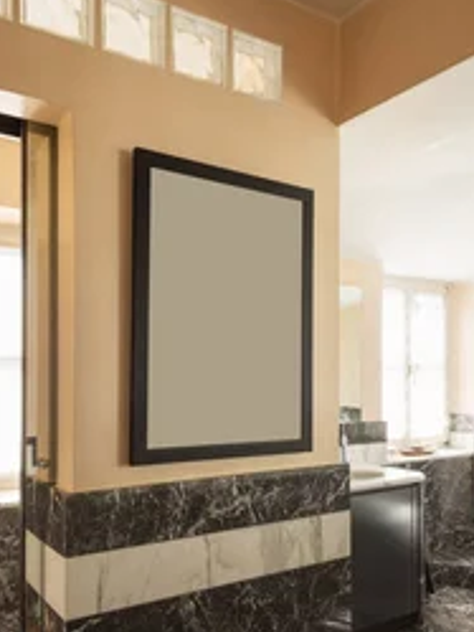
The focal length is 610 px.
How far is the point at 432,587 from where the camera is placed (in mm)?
3912

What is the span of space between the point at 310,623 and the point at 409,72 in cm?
156

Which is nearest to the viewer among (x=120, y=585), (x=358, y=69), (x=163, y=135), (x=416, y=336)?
(x=120, y=585)

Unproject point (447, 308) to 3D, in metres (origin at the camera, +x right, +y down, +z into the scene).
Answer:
(1.81, -0.01, 5.51)

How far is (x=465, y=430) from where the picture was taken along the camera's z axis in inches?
207

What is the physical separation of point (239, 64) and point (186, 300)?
69 cm

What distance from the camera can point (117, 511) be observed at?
4.52 ft

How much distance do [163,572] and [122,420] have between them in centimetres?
39

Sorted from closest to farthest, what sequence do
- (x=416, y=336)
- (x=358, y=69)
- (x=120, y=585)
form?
1. (x=120, y=585)
2. (x=358, y=69)
3. (x=416, y=336)

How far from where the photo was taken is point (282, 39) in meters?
1.88

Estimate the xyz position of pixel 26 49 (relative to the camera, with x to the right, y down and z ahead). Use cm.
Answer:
(-48, -59, 143)

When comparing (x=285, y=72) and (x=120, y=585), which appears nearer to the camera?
(x=120, y=585)

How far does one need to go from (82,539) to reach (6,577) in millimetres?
1486

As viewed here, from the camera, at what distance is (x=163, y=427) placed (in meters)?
1.49

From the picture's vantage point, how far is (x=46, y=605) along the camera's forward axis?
1382 mm

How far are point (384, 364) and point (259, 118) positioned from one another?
346 centimetres

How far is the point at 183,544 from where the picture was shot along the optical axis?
57.7 inches

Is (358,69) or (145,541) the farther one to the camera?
(358,69)

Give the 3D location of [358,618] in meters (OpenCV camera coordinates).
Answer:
(0.63, 1.59, 3.04)

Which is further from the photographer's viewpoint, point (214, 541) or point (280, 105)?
point (280, 105)

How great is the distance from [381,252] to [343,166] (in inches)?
76.6

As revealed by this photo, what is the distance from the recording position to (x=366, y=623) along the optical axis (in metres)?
3.07

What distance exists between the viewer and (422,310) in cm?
533
